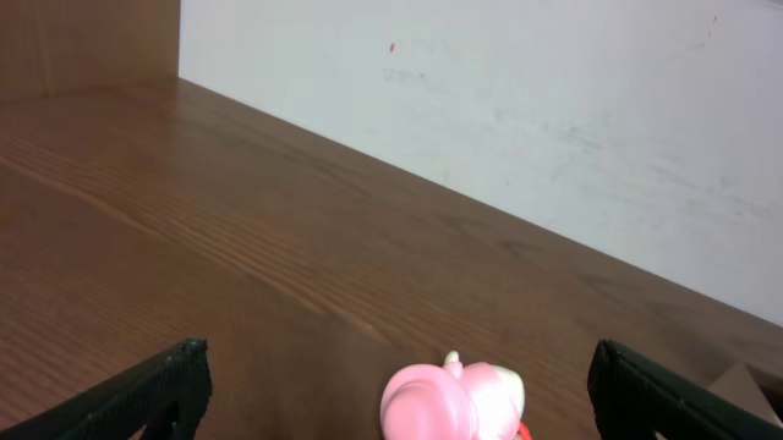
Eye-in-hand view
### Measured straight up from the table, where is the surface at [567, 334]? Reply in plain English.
It's 0.000 meters up.

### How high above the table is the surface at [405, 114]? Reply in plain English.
It's 0.085 meters up.

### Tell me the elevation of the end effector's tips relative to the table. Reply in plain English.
The drop is 0.177 meters.

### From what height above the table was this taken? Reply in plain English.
The camera is at 0.252 meters.

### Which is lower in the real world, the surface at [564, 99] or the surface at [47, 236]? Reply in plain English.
It's the surface at [47, 236].

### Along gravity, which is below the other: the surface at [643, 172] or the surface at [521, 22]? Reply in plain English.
The surface at [643, 172] is lower.

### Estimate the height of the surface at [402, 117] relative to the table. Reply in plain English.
Its height is 0.079 meters.

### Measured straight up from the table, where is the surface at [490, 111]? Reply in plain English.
It's 0.135 meters up.

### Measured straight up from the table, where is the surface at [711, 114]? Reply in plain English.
It's 0.229 meters up.

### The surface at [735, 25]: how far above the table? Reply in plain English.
Its height is 0.322 meters.

